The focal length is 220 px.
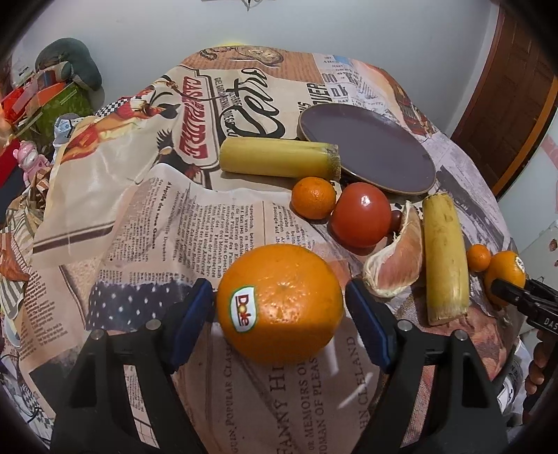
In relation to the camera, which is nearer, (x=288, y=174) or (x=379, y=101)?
(x=288, y=174)

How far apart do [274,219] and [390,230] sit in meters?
0.095

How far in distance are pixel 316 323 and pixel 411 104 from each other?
1.907 feet

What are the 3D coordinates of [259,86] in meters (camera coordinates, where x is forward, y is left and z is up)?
(0.322, 0.036, 0.246)

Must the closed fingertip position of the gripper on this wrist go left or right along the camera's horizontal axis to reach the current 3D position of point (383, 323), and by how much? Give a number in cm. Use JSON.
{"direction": "right", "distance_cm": 4.2}

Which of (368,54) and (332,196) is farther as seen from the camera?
(368,54)

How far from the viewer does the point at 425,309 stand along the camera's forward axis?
130 mm

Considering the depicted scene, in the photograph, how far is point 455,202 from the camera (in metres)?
0.228

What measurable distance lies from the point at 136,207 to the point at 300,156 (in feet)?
0.471

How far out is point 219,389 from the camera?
93mm

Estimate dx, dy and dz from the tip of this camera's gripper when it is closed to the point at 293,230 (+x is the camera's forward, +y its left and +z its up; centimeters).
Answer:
(3.6, -1.1, 3.1)

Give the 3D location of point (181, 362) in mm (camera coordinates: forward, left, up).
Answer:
(62, 36, -51)

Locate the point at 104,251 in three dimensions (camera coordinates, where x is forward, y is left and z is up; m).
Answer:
(0.149, 0.163, -0.025)

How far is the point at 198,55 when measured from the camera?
0.360 metres

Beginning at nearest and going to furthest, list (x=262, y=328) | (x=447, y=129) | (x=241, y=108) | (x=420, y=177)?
(x=262, y=328)
(x=420, y=177)
(x=241, y=108)
(x=447, y=129)

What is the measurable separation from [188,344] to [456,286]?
159 millimetres

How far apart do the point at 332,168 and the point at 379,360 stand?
0.480ft

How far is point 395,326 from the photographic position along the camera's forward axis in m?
0.069

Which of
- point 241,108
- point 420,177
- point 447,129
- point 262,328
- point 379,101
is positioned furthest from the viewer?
point 447,129

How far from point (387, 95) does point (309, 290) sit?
495 millimetres

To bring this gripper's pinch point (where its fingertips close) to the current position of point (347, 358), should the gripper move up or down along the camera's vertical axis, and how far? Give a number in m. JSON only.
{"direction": "down", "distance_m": 0.045}

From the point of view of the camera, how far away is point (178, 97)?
0.912 feet

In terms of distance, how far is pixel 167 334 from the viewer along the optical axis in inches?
2.57

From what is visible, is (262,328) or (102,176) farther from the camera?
(102,176)

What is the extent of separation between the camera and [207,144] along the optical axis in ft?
0.749

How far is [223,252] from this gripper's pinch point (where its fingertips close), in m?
0.048

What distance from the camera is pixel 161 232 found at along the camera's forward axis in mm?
131
